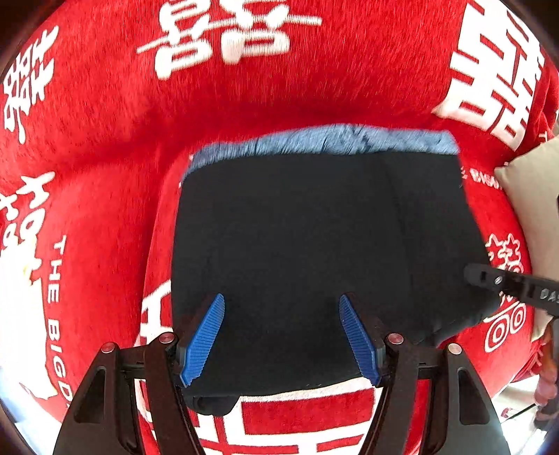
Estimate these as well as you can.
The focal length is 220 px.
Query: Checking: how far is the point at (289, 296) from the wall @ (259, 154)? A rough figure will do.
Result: I can't find the wall in this picture.
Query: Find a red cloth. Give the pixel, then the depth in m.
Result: (245, 88), 0.19m
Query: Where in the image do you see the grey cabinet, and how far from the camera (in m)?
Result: I can't answer that: there isn't a grey cabinet in the photo.
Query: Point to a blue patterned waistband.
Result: (321, 142)
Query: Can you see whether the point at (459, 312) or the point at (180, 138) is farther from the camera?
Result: The point at (180, 138).
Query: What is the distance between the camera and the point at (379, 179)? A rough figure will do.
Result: 0.16m.
